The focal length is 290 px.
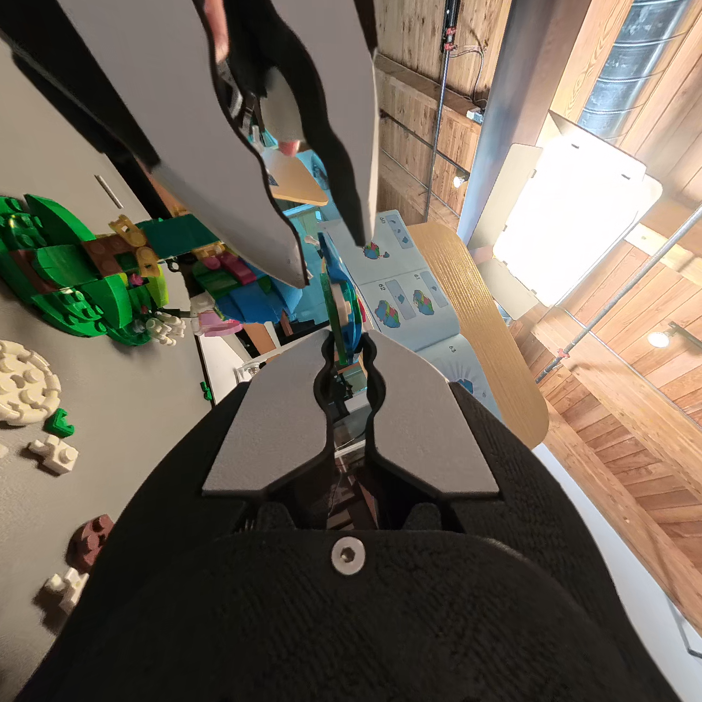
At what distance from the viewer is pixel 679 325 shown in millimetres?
2183

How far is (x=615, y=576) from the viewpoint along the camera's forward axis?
2.89 metres

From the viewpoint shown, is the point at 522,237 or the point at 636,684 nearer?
the point at 636,684

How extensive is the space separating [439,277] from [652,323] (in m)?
2.99

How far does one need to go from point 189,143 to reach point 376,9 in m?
5.81

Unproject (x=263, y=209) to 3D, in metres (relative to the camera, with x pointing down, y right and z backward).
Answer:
(-0.043, -0.027, -0.090)

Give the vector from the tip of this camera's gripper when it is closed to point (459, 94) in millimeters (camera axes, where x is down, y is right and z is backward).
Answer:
(-2818, 1197, -3095)

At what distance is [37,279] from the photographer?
0.363ft

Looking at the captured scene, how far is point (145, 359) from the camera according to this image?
0.594 feet

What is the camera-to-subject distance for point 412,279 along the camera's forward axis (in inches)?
14.96

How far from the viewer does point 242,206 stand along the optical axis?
0.09 meters

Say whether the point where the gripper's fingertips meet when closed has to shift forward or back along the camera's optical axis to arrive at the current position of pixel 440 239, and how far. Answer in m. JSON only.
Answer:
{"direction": "forward", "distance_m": 0.285}

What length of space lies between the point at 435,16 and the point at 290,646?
15.856 ft

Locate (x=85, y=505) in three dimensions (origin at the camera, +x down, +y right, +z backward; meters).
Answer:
(0.054, -0.094, -0.104)

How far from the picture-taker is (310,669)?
0.04m

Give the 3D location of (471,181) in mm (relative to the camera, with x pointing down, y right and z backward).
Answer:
(-1226, 872, -2126)

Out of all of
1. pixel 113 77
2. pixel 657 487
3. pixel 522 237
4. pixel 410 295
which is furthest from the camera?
pixel 657 487

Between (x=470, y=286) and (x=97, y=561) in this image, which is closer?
(x=97, y=561)

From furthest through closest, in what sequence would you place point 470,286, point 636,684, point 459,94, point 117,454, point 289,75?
1. point 459,94
2. point 470,286
3. point 117,454
4. point 289,75
5. point 636,684

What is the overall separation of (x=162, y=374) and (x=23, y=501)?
11.5 cm

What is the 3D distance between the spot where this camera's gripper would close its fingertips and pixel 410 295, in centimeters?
24.3

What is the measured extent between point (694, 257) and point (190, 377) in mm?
2622

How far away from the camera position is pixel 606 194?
1.571 feet

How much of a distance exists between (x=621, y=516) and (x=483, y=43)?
191.99 inches

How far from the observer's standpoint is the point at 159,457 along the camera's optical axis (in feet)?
0.51

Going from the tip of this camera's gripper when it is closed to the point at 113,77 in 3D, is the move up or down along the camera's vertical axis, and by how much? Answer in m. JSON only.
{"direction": "up", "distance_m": 0.053}

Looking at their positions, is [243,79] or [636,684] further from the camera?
[243,79]
